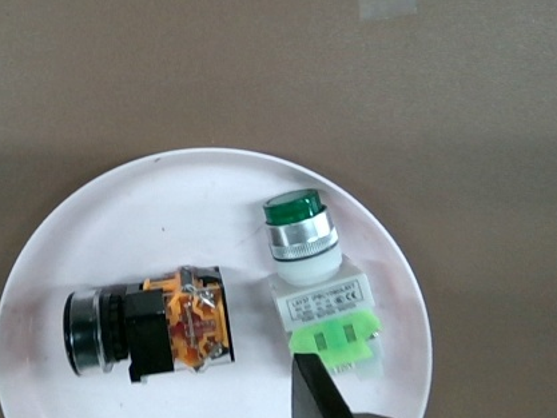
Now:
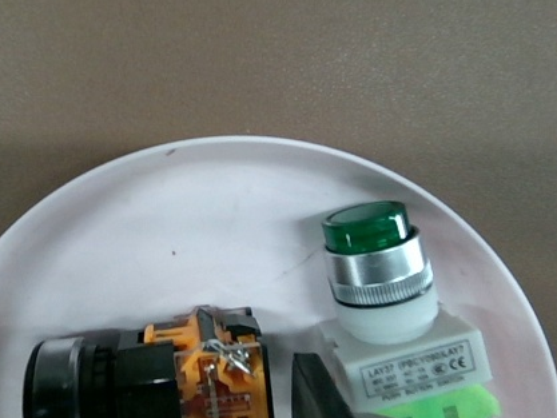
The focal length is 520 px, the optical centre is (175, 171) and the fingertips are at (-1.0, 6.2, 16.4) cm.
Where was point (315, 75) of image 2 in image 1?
[259, 101]
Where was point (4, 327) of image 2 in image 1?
[46, 285]
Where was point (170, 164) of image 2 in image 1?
[158, 168]
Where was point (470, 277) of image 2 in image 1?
[370, 240]
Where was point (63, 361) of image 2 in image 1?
[89, 304]
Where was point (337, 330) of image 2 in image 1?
[276, 279]
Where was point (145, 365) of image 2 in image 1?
[144, 304]
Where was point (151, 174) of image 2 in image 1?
[145, 175]
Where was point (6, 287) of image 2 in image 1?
[46, 258]
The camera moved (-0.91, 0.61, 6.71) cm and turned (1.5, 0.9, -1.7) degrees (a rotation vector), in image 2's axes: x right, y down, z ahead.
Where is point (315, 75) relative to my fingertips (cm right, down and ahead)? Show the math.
In image 1: (259, 101)
Lens distortion: small
Without the rotation = (259, 101) rotated by (-1.5, -0.9, 1.7) degrees = (252, 117)
Disparity in x = 252 - 315 = -63 px
Pixels from centre = 252 - 175 = 77 px
Depth = (focal length * move right - pixels from centre * move ahead) / disparity = (520 * (-0.91) - 77 * 6.71) / (-63) = (-473.2 - 516.67) / (-63) = -989.87 / (-63) = 15.7 cm
Right of the camera = (x - centre x) * depth / focal length = (315 - 175) * 15.7 / 520 = 4.2 cm
Down from the camera = (y - centre y) * depth / focal length = (75 - 171) * 15.7 / 520 = -2.9 cm
Offset = (right, down, depth) - fingertips = (4.2, -2.9, 15.7) - (-1.0, 6.2, 16.4) = (5.2, -9.1, -0.7) cm
Between the fingers? no
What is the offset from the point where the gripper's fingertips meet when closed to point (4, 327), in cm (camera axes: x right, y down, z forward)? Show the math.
In image 1: (46, 285)
Lens distortion: small
Without the rotation = (46, 285) rotated by (-1.5, -0.9, 1.7) degrees = (33, 296)
Disparity in y = 296 - 327 = -31 px
Pixels from centre = 296 - 171 = 125 px
Depth = (focal length * move down - pixels from centre * move ahead) / disparity = (520 * 0.61 - 125 * 6.71) / (-31) = (317.2 - 838.75) / (-31) = -521.55 / (-31) = 16.8 cm
Right of the camera = (x - centre x) * depth / focal length = (4 - 175) * 16.8 / 520 = -5.5 cm
Down from the camera = (y - centre y) * depth / focal length = (327 - 171) * 16.8 / 520 = 5.0 cm
Offset = (right, down, depth) - fingertips = (-5.5, 5.0, 16.8) - (-1.0, 6.2, 16.4) = (-4.5, -1.2, 0.4) cm
Between the fingers? maybe
